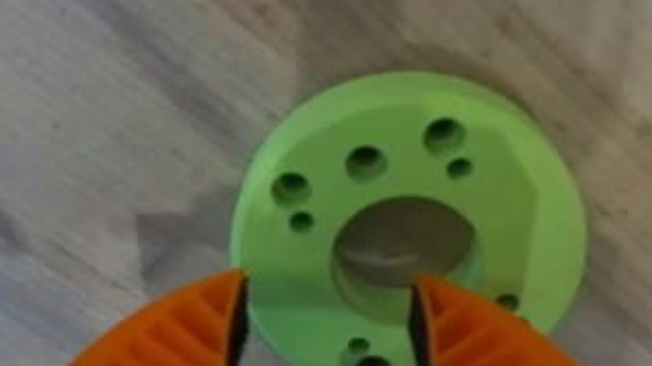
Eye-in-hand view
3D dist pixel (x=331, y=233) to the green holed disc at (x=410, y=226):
3 cm
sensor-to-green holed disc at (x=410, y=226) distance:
21 cm
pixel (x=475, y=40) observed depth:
20 cm
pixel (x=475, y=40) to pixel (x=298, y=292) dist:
8 cm
